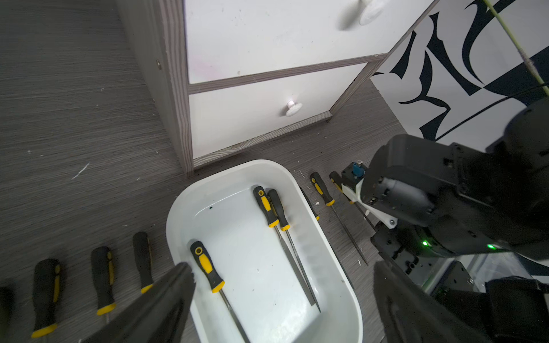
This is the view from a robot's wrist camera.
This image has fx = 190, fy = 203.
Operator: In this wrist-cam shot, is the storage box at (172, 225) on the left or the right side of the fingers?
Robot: left
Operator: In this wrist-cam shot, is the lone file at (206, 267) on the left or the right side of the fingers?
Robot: left
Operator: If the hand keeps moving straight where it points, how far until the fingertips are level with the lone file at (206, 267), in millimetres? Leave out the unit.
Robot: 92
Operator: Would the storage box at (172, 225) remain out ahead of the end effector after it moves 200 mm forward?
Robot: no
